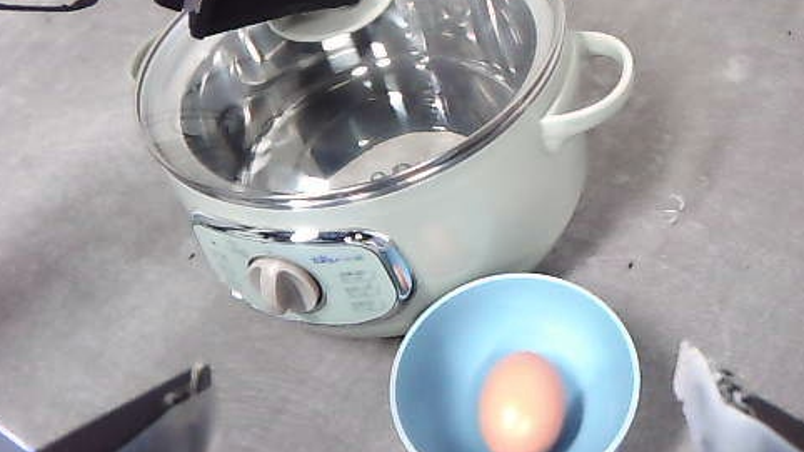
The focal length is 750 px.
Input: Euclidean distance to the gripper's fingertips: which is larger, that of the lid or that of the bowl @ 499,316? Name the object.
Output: the lid
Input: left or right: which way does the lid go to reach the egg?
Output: right
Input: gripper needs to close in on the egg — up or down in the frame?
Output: down
